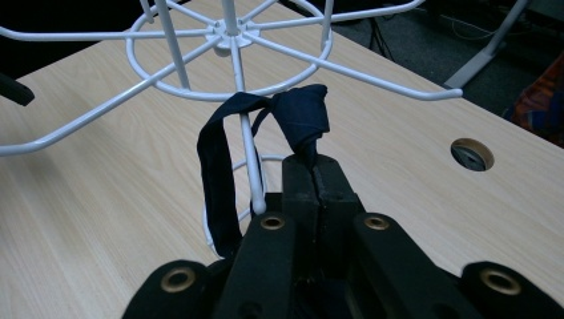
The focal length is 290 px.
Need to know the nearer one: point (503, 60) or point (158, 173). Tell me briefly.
The closer one is point (158, 173).
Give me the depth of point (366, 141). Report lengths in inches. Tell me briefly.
14.1 in or so.
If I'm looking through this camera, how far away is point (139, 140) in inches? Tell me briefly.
Around 14.4 in.
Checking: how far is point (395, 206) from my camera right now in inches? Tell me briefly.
I'd estimate 12.2 in.
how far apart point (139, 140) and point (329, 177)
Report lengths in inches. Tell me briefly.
They're about 13.4 in apart.
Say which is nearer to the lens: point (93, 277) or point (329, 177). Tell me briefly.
Point (329, 177) is closest.
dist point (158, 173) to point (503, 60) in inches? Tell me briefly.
Close to 71.5 in.
